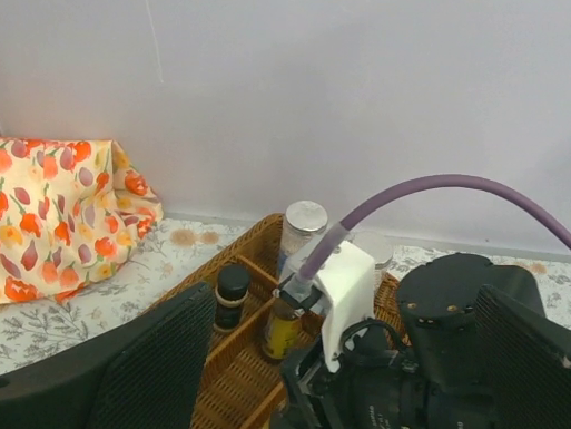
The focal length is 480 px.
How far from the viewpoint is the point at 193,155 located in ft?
2.49

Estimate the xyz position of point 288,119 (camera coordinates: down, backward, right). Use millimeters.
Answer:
(-138, -709, 7)

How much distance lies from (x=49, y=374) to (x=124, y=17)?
61.3 centimetres

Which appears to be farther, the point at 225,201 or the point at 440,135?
the point at 225,201

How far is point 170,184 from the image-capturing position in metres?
0.80

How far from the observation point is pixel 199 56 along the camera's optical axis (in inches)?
25.47

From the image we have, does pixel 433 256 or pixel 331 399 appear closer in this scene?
pixel 331 399

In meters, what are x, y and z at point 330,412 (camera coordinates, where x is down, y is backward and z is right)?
(0.126, -0.298, 0.028)

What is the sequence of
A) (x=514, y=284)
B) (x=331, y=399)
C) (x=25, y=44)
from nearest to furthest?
1. (x=514, y=284)
2. (x=331, y=399)
3. (x=25, y=44)

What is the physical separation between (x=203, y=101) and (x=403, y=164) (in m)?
0.32

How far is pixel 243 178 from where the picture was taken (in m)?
0.79

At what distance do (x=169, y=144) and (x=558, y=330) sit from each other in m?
0.70

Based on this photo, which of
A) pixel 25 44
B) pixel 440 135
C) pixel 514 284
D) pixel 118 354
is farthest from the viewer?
pixel 440 135

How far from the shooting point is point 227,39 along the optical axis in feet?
2.07

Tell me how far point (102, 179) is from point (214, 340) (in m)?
0.28

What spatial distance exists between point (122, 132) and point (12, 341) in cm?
30.9

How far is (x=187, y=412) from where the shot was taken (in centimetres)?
12.6

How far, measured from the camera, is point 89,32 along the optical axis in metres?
0.63

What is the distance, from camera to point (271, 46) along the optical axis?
63.4 cm

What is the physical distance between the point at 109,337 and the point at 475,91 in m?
0.68

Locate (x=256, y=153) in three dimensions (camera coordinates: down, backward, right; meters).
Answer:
(-0.094, -0.754, -0.042)

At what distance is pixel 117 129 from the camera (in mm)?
729

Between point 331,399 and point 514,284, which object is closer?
point 514,284
